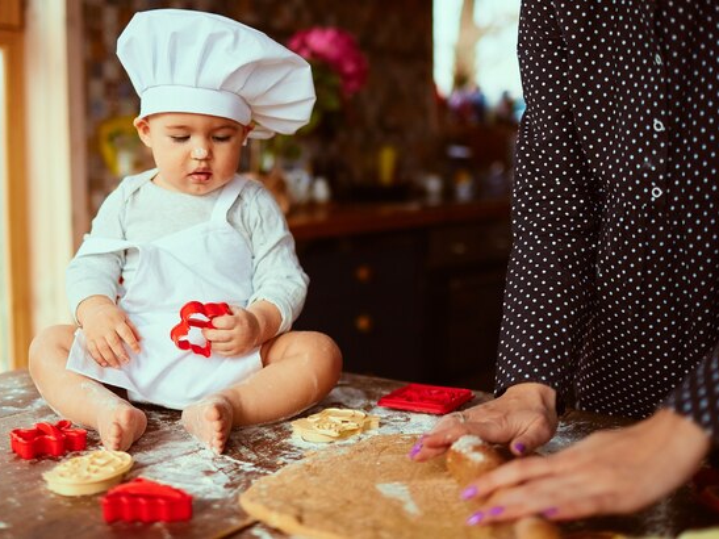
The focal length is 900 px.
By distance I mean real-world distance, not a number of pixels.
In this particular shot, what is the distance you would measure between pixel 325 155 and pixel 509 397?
2747mm

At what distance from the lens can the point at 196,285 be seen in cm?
130

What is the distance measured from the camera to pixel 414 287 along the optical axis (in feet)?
11.0

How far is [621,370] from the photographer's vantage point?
4.15 ft

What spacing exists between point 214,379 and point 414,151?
3.19 metres

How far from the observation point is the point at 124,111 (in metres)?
2.73

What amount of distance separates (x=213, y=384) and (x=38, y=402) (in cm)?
26

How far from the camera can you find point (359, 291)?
3.10m

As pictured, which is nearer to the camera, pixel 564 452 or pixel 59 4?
pixel 564 452

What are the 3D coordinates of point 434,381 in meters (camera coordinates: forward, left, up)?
(3.49, -0.29, -0.44)

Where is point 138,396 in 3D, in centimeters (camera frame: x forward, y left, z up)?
(125, 31, -18)

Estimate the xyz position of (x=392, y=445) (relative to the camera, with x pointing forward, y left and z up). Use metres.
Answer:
(1.06, -0.04, -0.21)

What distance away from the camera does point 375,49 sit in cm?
397

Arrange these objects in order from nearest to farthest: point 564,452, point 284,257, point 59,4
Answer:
point 564,452
point 284,257
point 59,4

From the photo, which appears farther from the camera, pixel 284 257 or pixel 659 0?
pixel 284 257

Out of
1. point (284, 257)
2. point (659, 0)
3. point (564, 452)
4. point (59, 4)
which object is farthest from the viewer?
point (59, 4)

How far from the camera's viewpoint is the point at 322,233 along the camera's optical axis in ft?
9.29

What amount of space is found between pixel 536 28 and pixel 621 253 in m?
0.31

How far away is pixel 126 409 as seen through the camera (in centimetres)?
108

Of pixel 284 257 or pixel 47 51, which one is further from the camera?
pixel 47 51

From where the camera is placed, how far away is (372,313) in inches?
125

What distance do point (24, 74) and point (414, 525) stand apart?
215 centimetres

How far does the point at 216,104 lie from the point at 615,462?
2.57 feet
